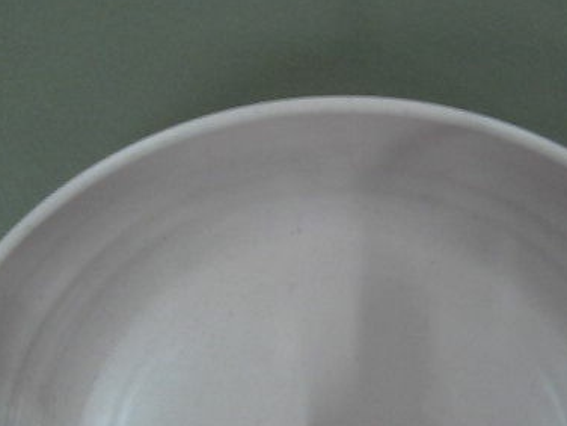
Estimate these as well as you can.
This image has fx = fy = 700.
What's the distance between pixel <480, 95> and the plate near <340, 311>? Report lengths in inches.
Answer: Approx. 2.4 inches
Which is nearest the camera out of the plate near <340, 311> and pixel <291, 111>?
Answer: Pixel <291, 111>
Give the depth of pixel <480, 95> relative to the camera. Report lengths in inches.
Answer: Approx. 6.4 inches
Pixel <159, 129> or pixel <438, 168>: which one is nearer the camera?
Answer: Pixel <438, 168>
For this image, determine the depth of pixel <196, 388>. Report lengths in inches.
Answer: Approx. 6.7 inches
